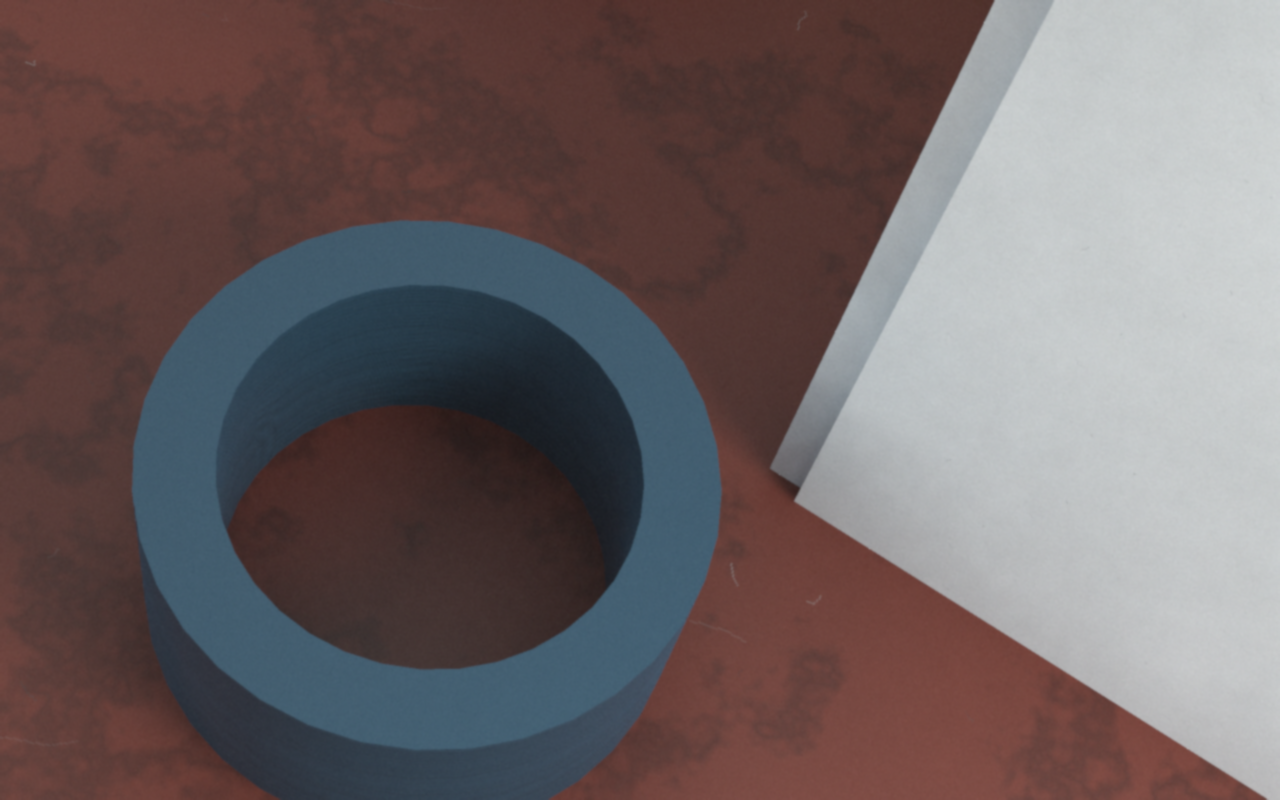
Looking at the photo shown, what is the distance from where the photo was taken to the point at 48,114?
0.46 metres

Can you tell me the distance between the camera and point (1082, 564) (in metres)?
0.40

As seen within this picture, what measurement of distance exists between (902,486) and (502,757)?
10.0cm

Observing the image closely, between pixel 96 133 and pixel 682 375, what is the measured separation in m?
0.15

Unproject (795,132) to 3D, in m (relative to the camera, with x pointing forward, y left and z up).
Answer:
(0.484, -0.036, 0.061)

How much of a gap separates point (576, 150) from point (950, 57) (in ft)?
0.32

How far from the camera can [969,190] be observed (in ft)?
1.10

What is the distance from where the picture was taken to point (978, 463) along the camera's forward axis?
39.2cm

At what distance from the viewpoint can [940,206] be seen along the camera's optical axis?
13.74 inches

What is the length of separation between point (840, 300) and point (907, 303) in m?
0.10

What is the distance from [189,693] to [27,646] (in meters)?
0.04

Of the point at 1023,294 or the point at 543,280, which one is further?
the point at 543,280

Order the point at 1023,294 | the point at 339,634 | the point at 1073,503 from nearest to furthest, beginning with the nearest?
the point at 1023,294, the point at 1073,503, the point at 339,634

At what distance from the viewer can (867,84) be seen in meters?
0.49

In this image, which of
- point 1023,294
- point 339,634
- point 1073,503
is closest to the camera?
point 1023,294

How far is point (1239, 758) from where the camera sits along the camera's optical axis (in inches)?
16.51

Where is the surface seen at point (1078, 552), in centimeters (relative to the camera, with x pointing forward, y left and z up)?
(39.6, -8.2, -2.9)

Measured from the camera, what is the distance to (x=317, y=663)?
1.169ft

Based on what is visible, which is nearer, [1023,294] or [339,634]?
[1023,294]

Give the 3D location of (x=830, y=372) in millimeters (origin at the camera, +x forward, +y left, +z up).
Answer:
(403, -36, 5)

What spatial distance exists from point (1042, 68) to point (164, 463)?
0.541 feet

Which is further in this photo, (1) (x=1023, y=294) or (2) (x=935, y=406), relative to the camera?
(2) (x=935, y=406)

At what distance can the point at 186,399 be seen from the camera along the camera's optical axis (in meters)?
0.38
